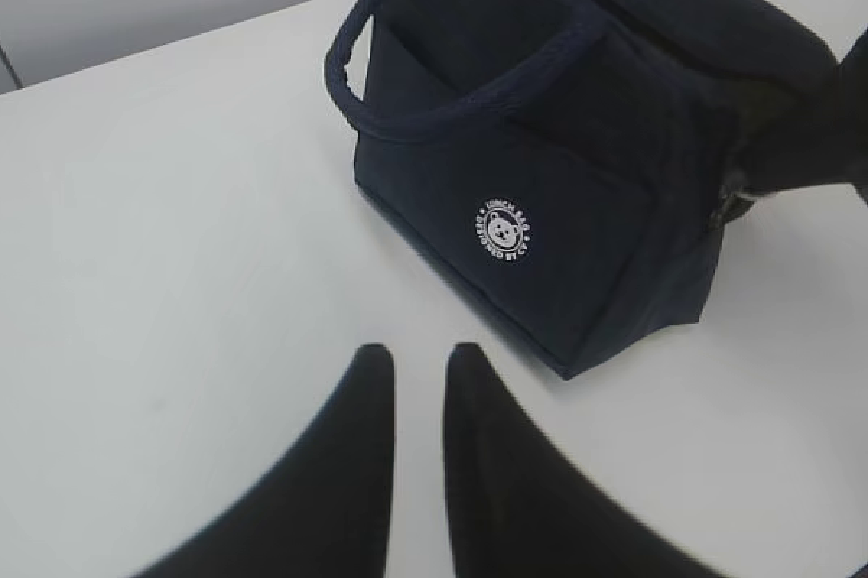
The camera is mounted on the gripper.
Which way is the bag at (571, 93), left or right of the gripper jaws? In the photo, the bag at (571, 93) is found to the right of the gripper.
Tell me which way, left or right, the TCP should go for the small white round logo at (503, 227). Aligning the TCP with the small white round logo at (503, 227) requires a shift to the right.
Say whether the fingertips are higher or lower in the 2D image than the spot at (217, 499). The fingertips are higher in the 2D image.
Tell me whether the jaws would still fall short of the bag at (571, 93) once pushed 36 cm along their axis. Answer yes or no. No.
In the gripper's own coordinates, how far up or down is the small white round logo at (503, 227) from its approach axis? In the end effector's frame, the vertical correction needed to align with the small white round logo at (503, 227) is 7.1 cm down.
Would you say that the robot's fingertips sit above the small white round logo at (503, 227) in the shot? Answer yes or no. No.
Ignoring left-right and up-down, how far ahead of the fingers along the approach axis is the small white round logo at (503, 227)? The remaining forward travel before the fingers are even with the small white round logo at (503, 227) is 24.4 cm.
